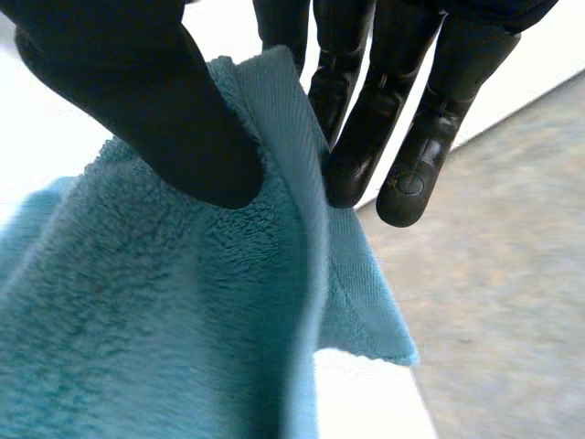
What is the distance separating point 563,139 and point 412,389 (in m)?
0.511

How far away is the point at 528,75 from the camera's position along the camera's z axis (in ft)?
2.237

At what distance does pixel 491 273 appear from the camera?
590 millimetres

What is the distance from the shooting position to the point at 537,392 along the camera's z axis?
474mm

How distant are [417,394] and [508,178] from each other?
1.369ft

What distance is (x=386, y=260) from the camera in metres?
0.728

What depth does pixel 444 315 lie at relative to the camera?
60.0 cm

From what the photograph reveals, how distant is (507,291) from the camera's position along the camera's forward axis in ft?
1.842

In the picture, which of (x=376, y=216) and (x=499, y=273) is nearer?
(x=499, y=273)

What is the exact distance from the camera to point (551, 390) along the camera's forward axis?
46.8cm

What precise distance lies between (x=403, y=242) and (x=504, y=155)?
0.254 metres

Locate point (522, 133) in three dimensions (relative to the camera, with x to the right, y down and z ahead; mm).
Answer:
(455, -163, 696)

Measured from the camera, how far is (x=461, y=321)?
57.9cm

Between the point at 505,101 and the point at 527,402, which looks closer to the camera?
the point at 527,402

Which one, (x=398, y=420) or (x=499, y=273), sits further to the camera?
(x=499, y=273)

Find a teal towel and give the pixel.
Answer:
[138, 320]

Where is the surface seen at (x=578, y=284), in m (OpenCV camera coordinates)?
(0.414, 0.098, 0.511)

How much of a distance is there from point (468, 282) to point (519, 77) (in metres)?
0.409
